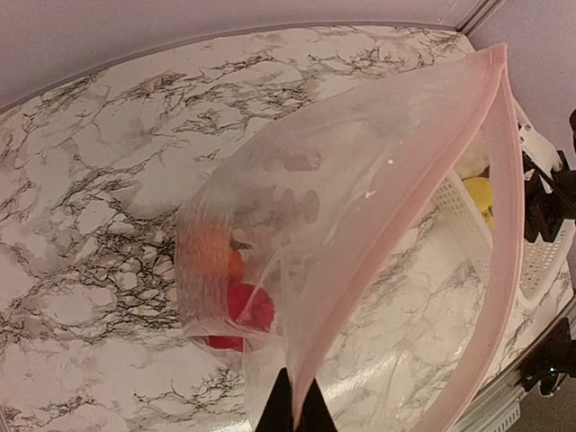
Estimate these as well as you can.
Which is closest to the camera between the surface at x=393, y=298 and the surface at x=554, y=179?
the surface at x=554, y=179
Which is closest to the camera between the surface at x=69, y=405 and the surface at x=199, y=36?
the surface at x=69, y=405
Is the surface at x=431, y=399 out past 700 mm from the camera? Write 1 for yes and 0 for no.
0
